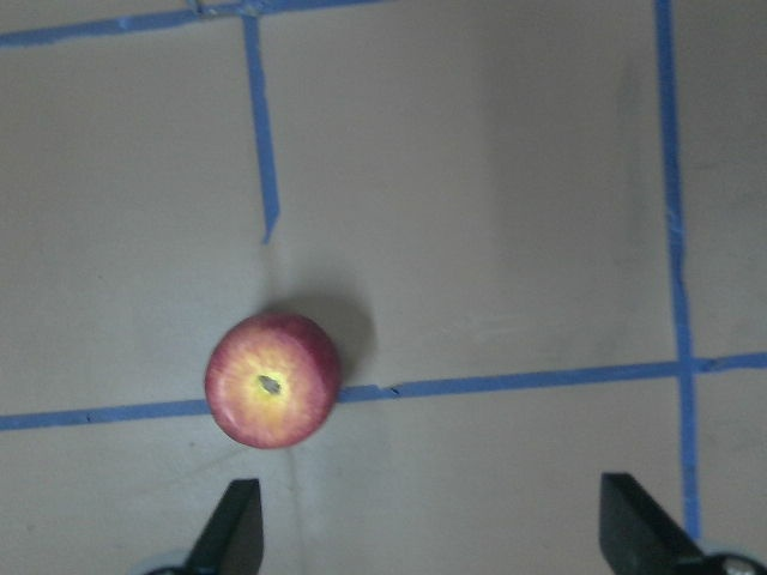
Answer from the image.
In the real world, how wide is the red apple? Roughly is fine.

3 in

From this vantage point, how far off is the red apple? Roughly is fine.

The depth is 11 in.

